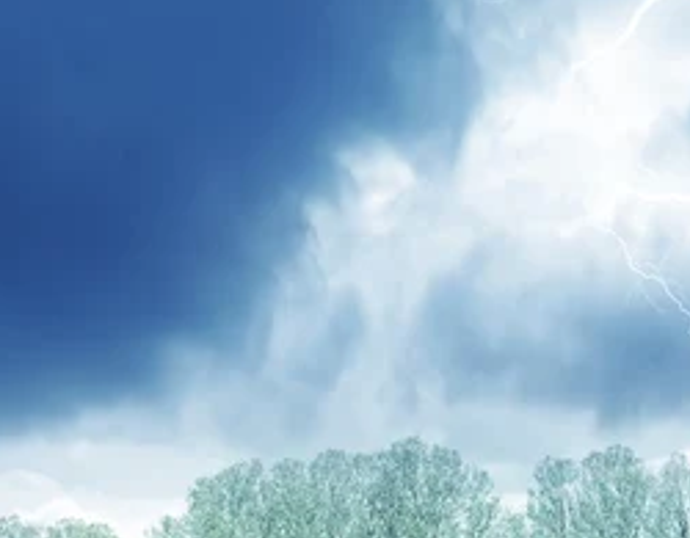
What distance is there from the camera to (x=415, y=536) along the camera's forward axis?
6998cm

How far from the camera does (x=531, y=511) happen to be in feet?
245

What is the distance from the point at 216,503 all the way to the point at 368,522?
460 inches

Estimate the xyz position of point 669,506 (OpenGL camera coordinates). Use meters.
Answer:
(22.80, -17.09, -74.75)

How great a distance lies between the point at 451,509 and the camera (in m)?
70.5

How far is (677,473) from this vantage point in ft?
246

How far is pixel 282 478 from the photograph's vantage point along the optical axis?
247 feet

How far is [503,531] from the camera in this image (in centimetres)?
7054

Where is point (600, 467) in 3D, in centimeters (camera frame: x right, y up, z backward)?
(1796, -1438, -7465)

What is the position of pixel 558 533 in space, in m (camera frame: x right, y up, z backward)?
(15.04, -19.06, -74.25)

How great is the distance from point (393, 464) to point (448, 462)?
3846 millimetres

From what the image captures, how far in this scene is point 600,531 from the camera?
242 feet

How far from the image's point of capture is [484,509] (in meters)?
70.4

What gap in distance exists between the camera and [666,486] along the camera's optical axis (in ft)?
246
